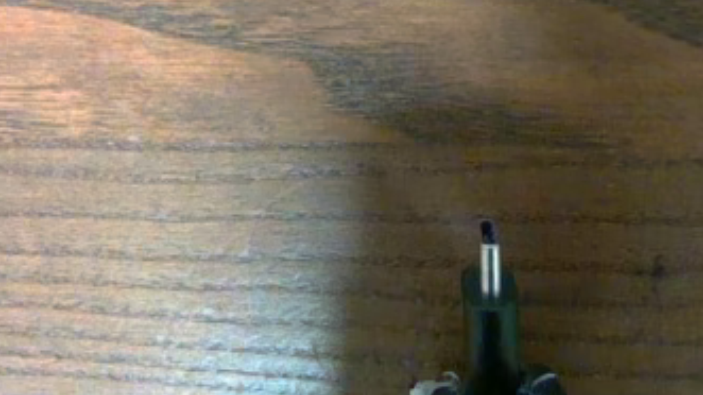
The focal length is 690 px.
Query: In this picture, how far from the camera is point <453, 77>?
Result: About 0.093 metres from the camera.
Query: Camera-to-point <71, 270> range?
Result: It's roughly 0.110 metres from the lens.
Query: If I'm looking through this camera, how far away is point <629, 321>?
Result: I'd estimate 0.090 metres.
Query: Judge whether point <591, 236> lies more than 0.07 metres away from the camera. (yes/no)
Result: Yes.
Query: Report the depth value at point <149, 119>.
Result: About 0.105 metres from the camera.
